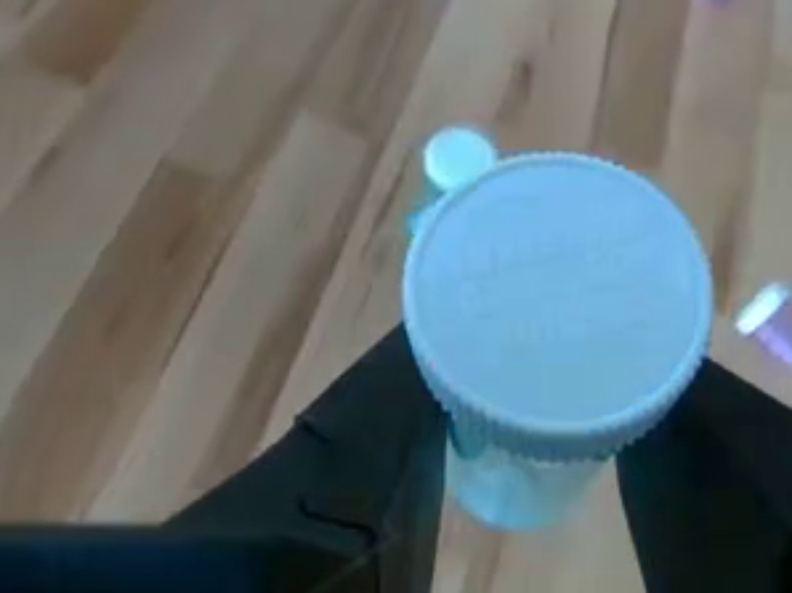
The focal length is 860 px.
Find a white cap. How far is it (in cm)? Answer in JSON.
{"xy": [554, 267], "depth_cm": 7.7}
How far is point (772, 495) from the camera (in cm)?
6.4
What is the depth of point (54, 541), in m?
0.034
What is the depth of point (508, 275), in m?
0.077
